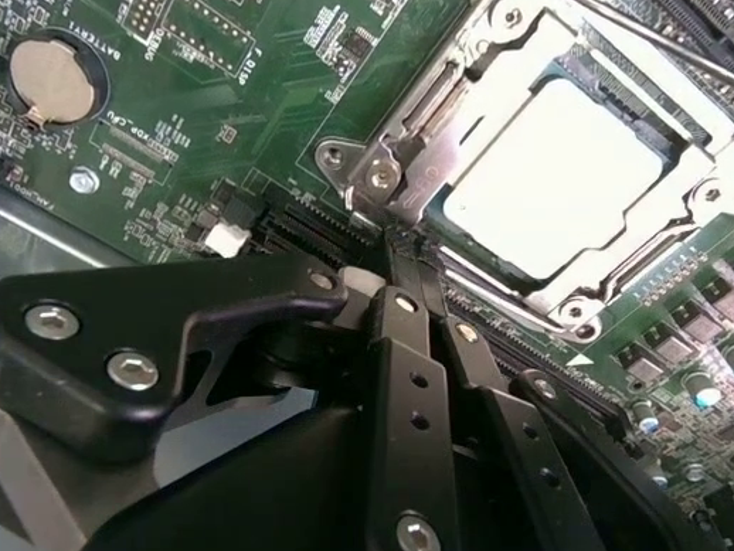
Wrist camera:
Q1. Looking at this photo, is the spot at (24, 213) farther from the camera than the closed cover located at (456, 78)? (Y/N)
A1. Y

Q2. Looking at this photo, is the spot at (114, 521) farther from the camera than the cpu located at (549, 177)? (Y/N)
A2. N

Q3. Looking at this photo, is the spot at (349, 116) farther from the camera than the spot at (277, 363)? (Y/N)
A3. Y

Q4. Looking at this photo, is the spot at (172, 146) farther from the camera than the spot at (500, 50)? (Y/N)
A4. Y

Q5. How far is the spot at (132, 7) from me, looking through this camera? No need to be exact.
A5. I'd say 13 centimetres.

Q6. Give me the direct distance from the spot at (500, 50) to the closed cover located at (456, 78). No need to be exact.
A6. Estimated: 1 centimetre.

